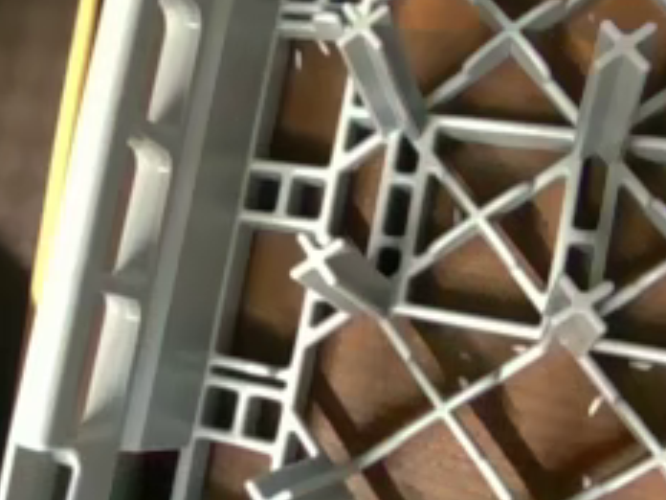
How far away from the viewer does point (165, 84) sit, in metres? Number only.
0.232

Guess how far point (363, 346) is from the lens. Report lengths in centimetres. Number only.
28.5

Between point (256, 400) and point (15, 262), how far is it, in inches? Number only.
3.9

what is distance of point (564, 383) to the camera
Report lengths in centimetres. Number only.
27.5

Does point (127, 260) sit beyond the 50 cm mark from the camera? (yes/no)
no

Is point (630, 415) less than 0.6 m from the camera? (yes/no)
yes

